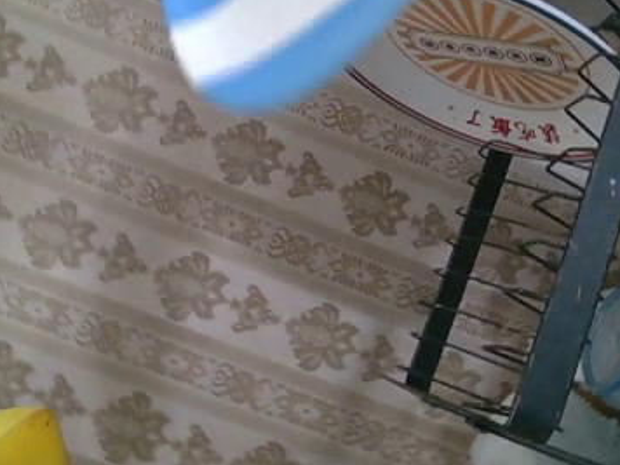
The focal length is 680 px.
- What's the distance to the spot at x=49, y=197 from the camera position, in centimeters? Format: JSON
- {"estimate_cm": 67.6}
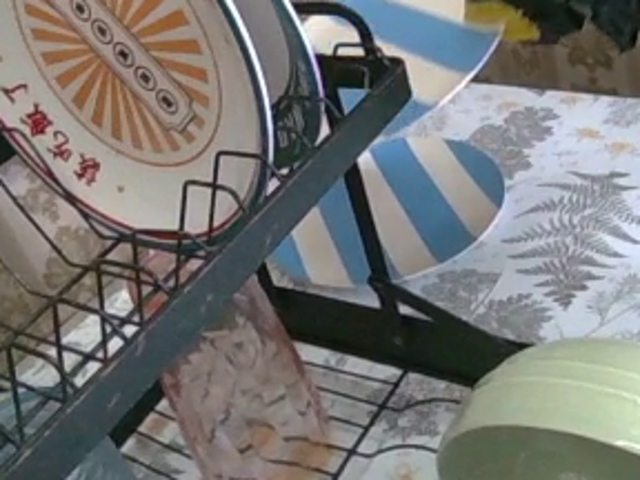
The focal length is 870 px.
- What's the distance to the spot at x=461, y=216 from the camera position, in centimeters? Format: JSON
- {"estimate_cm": 68.9}
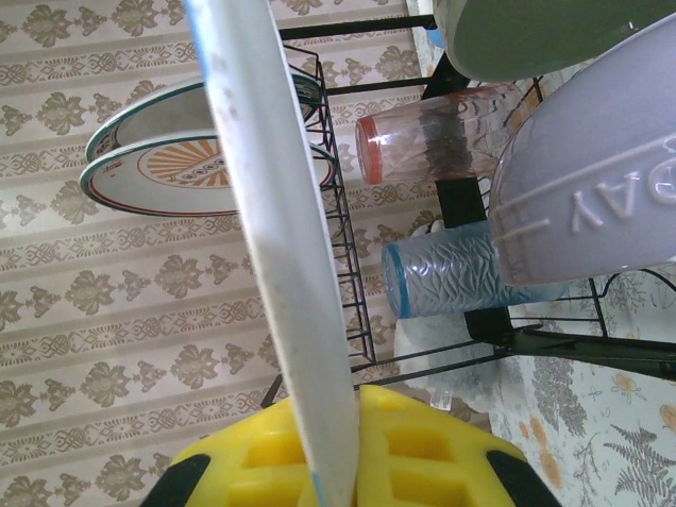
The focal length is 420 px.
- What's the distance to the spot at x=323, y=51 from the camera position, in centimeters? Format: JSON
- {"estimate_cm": 68.1}
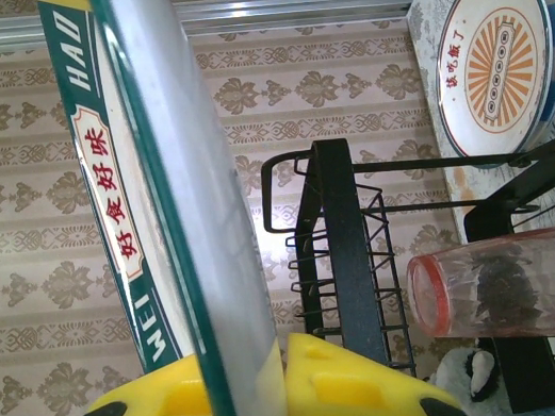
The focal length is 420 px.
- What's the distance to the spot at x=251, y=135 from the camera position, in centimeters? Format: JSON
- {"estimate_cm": 66.5}
